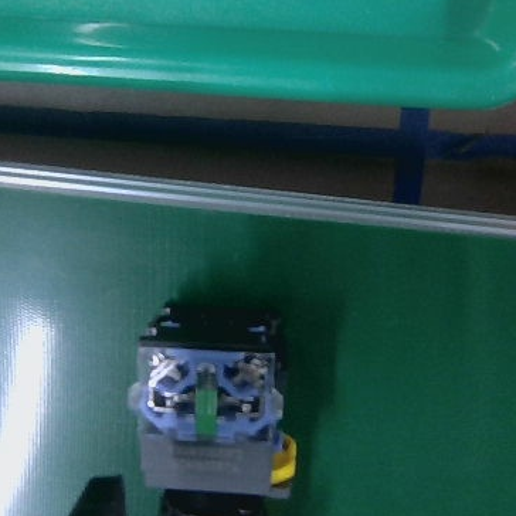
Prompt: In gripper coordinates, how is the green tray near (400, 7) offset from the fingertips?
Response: Move the gripper 3.0 centimeters right, 13.0 centimeters up and 6.9 centimeters forward.

